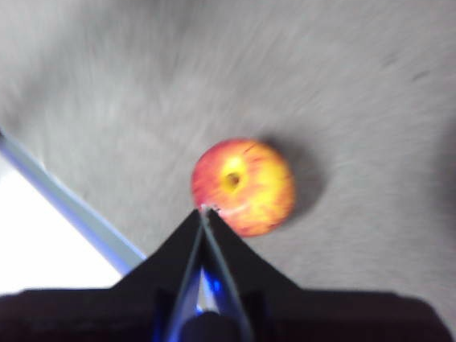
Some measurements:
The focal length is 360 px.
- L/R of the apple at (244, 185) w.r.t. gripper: right
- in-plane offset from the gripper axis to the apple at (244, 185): right 0.03 m and down 0.04 m
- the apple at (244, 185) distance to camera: 0.25 m
